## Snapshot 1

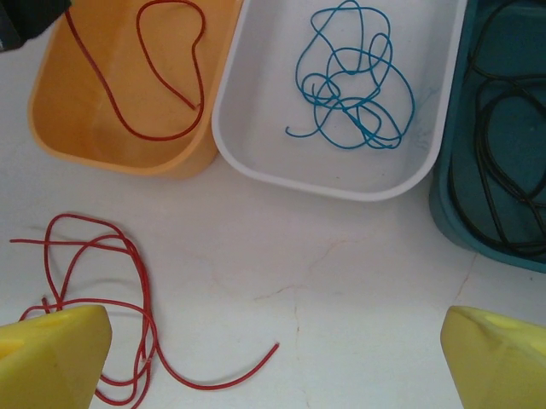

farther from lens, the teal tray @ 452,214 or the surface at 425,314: surface at 425,314
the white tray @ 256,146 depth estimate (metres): 0.309
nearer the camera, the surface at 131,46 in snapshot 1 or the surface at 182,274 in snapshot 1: surface at 182,274 in snapshot 1
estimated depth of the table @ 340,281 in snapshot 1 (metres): 0.279
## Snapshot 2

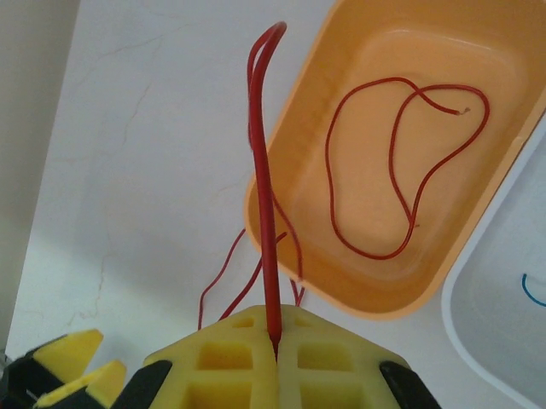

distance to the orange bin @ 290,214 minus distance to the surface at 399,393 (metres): 0.278
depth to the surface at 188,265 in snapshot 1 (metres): 0.303
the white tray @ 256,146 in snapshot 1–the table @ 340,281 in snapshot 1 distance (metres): 0.141
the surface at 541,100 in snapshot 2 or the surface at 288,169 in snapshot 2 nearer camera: surface at 541,100 in snapshot 2
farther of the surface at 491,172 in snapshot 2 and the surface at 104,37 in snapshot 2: surface at 104,37 in snapshot 2
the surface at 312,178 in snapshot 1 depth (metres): 0.296
